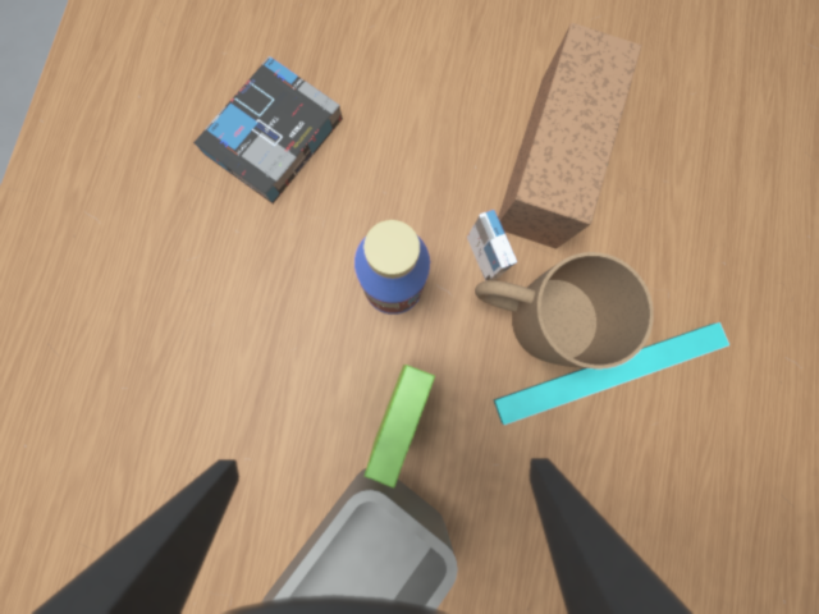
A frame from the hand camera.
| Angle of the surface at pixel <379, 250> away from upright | 90° |
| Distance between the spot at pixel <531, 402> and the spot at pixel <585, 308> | 0.09 m |
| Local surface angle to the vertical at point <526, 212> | 0° |
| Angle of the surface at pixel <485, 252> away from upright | 0° |
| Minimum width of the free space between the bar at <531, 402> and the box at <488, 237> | 0.09 m |
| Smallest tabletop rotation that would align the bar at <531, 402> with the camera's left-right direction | 18° |
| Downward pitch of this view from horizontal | 82° |
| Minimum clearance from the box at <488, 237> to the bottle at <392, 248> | 0.05 m |
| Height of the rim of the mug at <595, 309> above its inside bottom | 0.07 m |
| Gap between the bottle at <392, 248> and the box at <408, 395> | 0.04 m |
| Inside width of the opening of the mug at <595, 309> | 0.07 m |
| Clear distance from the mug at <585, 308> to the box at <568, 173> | 0.02 m |
